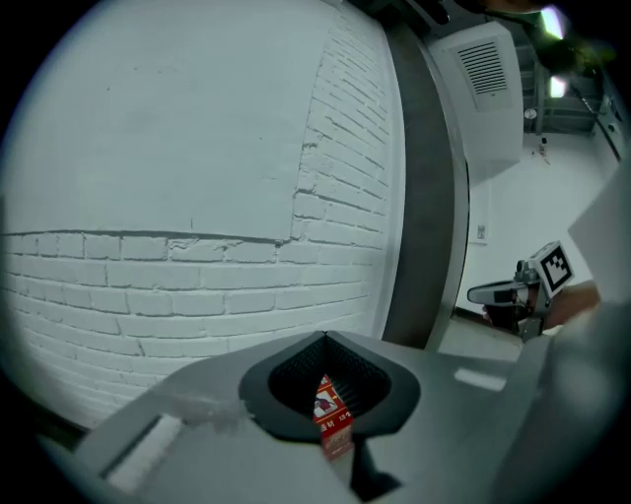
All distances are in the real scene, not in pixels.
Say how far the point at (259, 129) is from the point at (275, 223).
The distance separating the point at (259, 129) and the point at (275, 223) is roughly 230 mm.
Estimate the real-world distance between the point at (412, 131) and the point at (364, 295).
The estimated distance from the point at (364, 295) to the point at (412, 131) is 737 mm.
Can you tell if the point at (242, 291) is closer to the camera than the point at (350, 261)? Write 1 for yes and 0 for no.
1
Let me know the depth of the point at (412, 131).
In camera coordinates, the point at (412, 131) has a depth of 474 mm.
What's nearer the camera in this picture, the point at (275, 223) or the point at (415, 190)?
Weighing the point at (275, 223) against the point at (415, 190) for camera distance, the nearer is the point at (275, 223).
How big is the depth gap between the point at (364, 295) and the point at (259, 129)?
The point at (364, 295) is more remote from the camera than the point at (259, 129) by 267 mm.
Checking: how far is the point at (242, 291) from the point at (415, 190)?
The estimated distance from the point at (415, 190) to the point at (242, 291) is 676 mm.
